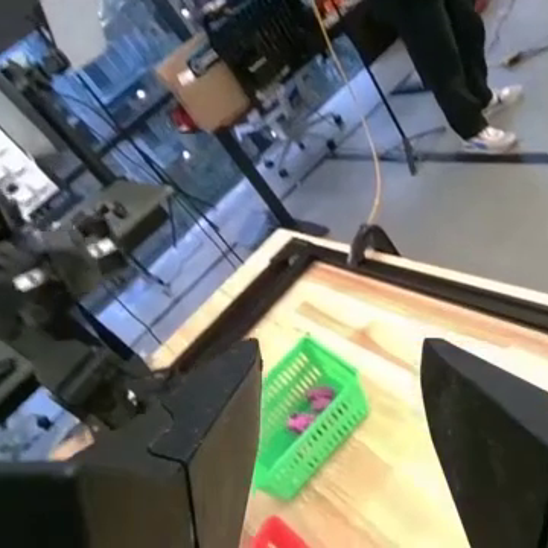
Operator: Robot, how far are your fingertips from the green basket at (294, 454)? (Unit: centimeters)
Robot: about 39.3 cm
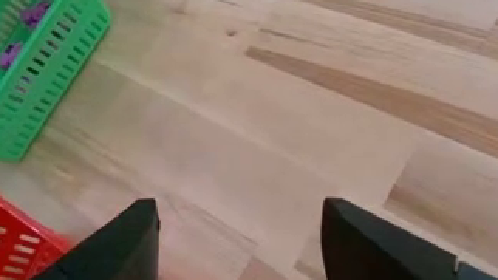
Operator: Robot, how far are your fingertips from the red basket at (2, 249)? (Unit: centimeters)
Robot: about 23.6 cm
